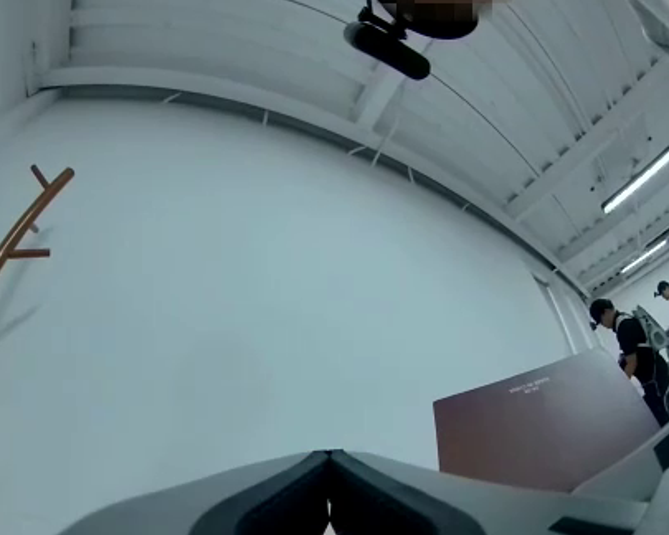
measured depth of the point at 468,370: 818 millimeters
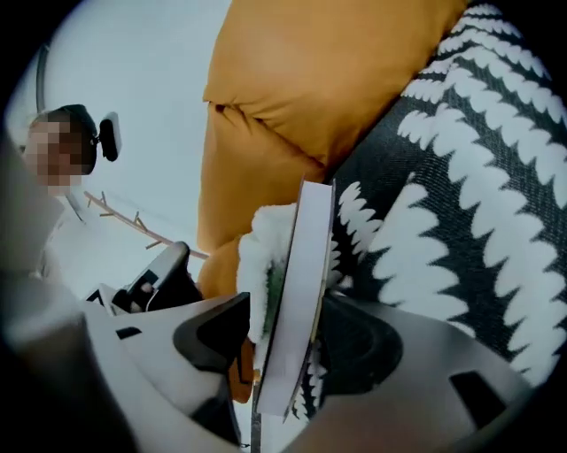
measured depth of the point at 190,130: 345 millimeters
